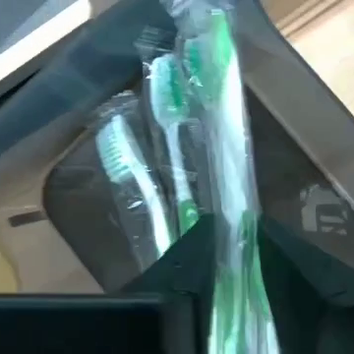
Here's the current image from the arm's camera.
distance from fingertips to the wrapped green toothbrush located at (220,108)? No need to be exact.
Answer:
4 cm
